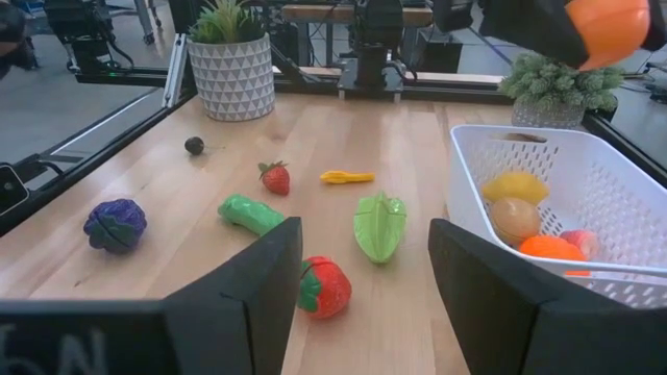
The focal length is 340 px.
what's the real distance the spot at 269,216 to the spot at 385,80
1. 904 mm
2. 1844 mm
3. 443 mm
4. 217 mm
3
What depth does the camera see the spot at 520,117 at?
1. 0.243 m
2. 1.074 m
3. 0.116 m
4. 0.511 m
4
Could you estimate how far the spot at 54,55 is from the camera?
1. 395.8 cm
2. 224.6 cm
1
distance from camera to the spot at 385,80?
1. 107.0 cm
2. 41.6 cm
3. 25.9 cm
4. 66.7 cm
4
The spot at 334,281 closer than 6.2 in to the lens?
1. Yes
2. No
2
